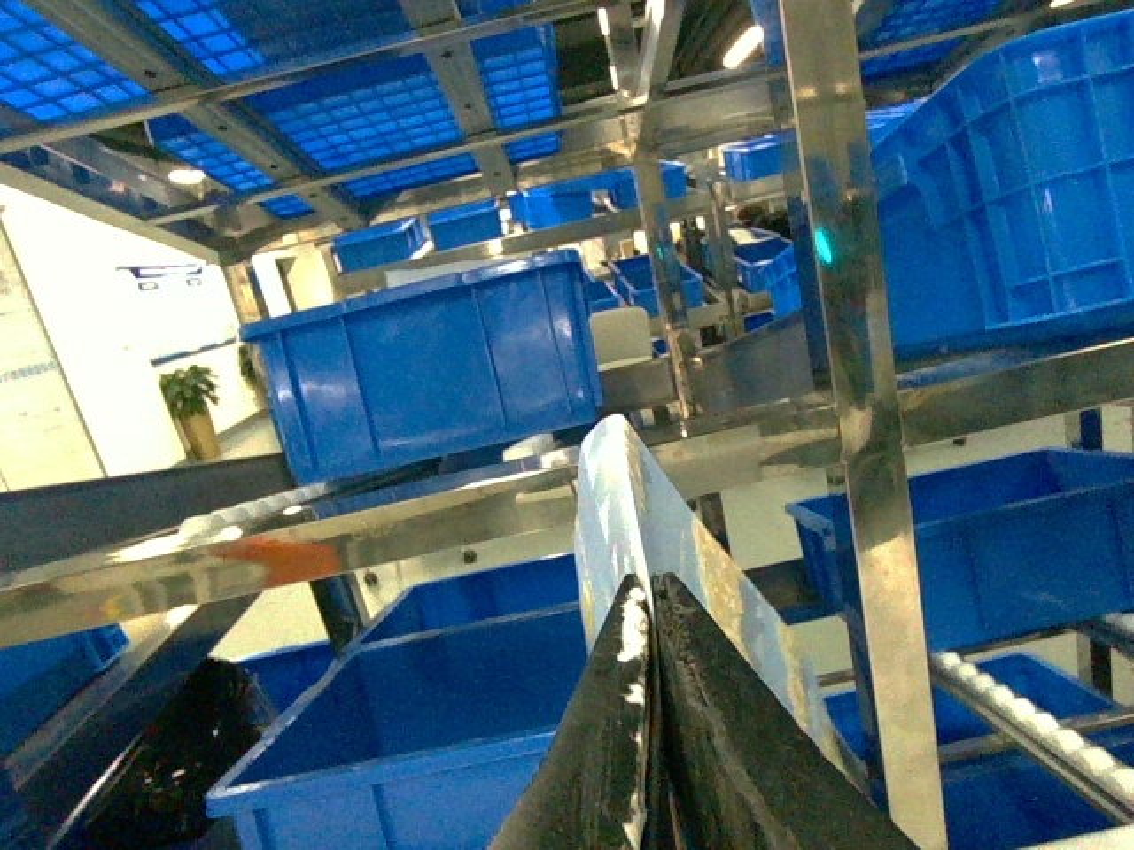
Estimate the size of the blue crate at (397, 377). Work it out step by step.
True span: about 33.7 cm
Opposite edges: (271, 406), (589, 333)
Span in pixels = sqrt((589 - 271)^2 + (406 - 333)^2) = 326 px
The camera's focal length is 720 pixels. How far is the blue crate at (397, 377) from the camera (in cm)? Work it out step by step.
Distance = focal length * true span / span in pixels = 720 * 33.7 / 326 = 74.4 cm
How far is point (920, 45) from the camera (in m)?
0.888
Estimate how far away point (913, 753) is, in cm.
47.5
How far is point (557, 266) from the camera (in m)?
0.716
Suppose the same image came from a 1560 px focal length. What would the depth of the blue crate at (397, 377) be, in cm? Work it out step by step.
Distance = focal length * true span / span in pixels = 1560 * 33.7 / 326 = 161.3 cm
